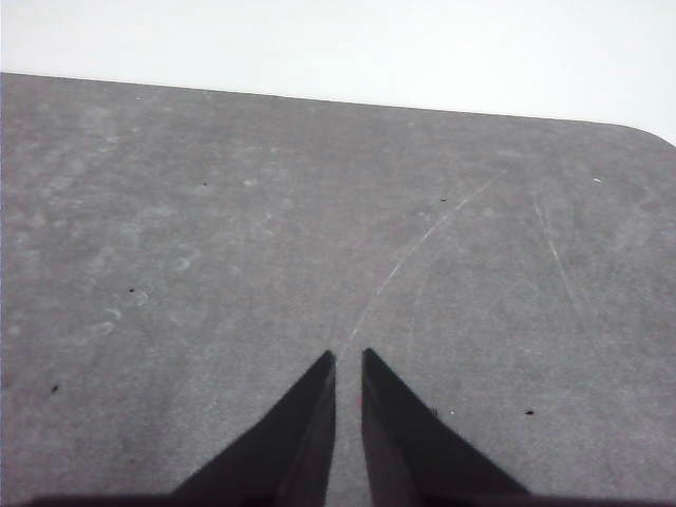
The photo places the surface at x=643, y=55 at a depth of 66.6 centimeters.
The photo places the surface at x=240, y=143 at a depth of 53.0 centimeters.
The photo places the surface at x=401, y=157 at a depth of 54.4 centimeters.
